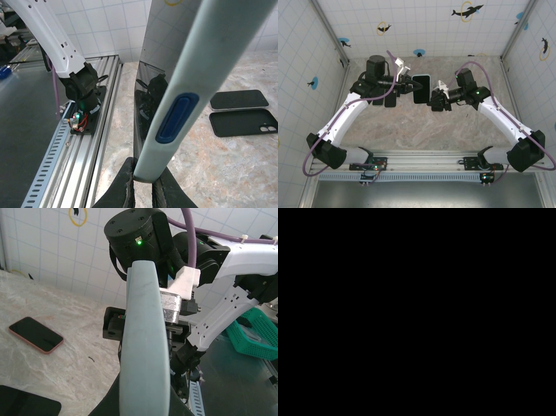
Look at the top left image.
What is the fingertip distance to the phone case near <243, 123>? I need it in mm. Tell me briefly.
Close to 412 millimeters.
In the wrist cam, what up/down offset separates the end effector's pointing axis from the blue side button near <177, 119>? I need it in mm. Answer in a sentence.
Jog 50 millimeters up.
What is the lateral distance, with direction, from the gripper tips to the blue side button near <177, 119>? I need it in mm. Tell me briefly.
Should be 8 millimeters right.
